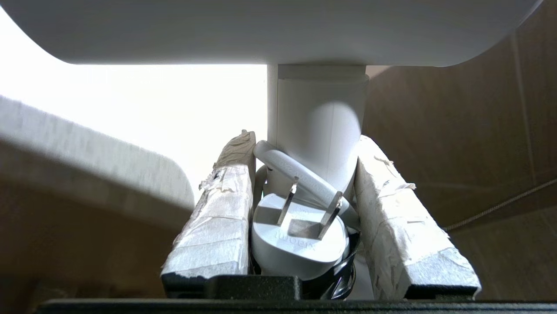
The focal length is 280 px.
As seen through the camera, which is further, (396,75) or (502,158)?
(502,158)

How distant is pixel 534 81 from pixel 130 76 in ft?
2.108

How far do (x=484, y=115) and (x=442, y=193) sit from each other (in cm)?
32.7

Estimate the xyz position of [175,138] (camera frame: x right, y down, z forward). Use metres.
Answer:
(-0.081, -0.015, 0.218)

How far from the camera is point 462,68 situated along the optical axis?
466mm

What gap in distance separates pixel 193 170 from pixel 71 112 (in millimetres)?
91

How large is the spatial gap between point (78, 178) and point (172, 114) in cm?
8.3

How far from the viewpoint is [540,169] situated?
29.25 inches

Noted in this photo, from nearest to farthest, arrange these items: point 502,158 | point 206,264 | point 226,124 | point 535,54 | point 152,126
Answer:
point 206,264 < point 152,126 < point 226,124 < point 535,54 < point 502,158

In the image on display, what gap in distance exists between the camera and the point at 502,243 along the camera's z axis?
1.042 metres

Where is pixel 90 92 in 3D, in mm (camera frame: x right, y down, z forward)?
(-120, -42, 177)

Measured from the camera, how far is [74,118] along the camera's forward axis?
16.3 centimetres

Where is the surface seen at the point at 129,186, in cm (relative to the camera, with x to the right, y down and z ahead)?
(-9.7, 1.8, 18.1)

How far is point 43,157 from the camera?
0.152m

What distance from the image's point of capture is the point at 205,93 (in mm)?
273

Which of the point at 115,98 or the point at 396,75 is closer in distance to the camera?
the point at 115,98

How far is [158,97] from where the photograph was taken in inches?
8.78

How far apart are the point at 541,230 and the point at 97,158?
4.443ft

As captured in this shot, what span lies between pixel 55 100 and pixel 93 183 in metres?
0.053

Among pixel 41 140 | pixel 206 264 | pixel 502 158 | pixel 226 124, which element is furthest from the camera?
pixel 502 158

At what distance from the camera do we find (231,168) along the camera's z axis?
0.108 m

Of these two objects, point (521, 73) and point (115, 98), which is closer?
point (115, 98)

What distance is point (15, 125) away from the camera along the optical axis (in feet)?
0.459
